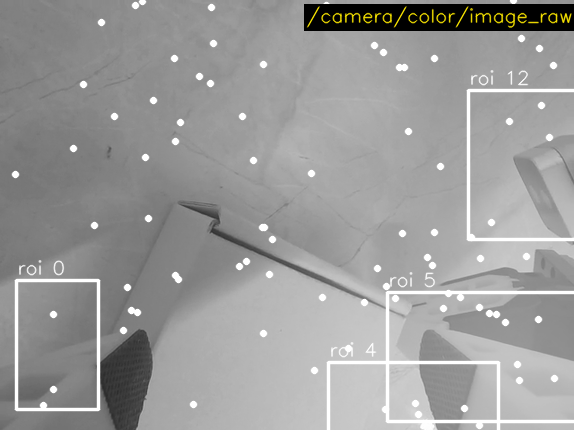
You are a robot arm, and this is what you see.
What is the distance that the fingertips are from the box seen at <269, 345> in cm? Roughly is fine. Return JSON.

{"answer_cm": 3}

